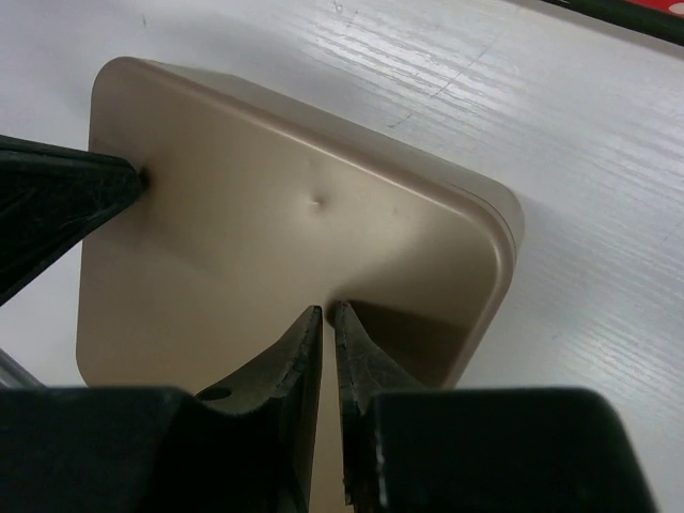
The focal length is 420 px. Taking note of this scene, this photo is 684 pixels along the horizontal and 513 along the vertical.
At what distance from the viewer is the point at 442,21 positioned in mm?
169

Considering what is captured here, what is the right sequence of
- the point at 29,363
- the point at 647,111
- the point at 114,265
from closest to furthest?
the point at 647,111 < the point at 114,265 < the point at 29,363

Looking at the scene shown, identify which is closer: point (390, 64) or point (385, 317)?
point (385, 317)

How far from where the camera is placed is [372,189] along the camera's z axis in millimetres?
135

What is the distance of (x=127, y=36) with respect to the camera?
0.772ft

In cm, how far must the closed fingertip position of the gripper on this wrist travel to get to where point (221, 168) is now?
6.7

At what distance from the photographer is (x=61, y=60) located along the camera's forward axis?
0.856ft

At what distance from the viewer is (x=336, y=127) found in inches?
6.70

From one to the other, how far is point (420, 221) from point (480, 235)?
18mm

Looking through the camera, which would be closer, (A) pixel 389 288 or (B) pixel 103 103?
(A) pixel 389 288

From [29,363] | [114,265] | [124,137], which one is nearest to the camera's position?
[124,137]

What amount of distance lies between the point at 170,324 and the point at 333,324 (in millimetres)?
82

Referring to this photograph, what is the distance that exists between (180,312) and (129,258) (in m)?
0.035

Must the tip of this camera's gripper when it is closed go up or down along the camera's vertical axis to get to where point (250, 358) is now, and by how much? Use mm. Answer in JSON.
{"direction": "down", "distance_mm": 22}

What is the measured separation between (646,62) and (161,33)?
0.225 m

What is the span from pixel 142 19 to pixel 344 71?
125 millimetres

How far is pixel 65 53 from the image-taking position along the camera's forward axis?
25.8 centimetres

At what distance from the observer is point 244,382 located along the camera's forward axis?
8.2 centimetres

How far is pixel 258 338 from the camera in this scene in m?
0.170

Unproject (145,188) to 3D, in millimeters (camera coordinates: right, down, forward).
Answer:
(-83, -30, 176)

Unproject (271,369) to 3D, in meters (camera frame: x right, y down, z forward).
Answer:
(-0.015, 0.023, 0.089)

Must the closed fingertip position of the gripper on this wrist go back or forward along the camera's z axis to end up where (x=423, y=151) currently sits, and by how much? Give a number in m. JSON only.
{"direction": "forward", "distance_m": 0.037}

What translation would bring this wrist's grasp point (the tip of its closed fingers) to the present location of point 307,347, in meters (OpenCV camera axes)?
(-0.004, 0.003, -0.041)

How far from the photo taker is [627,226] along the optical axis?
0.532 feet

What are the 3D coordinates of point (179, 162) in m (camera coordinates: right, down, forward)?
(-0.065, -0.038, 0.165)

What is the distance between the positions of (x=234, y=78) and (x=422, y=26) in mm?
91
